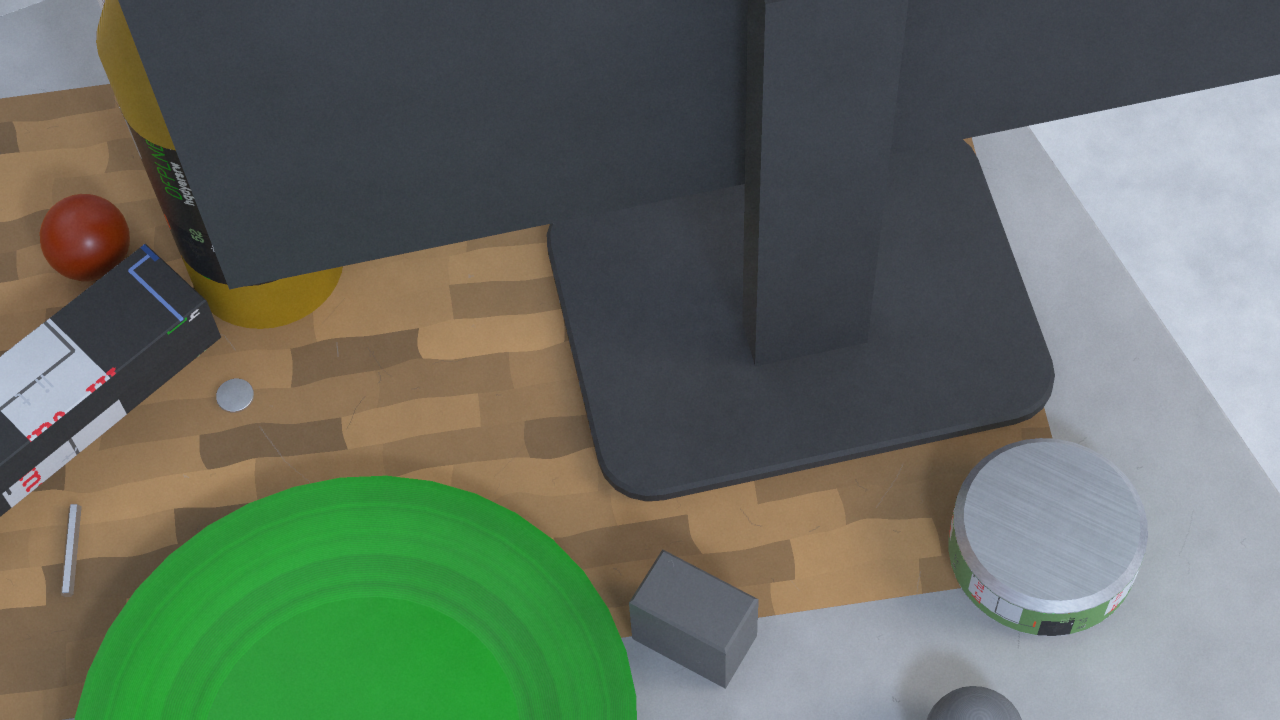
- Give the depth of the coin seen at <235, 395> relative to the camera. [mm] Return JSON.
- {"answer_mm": 1024}
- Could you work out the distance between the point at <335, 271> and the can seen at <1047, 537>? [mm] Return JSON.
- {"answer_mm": 366}
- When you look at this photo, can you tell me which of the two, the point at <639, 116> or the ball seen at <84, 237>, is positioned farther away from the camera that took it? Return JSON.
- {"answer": "ball seen at <84, 237>"}
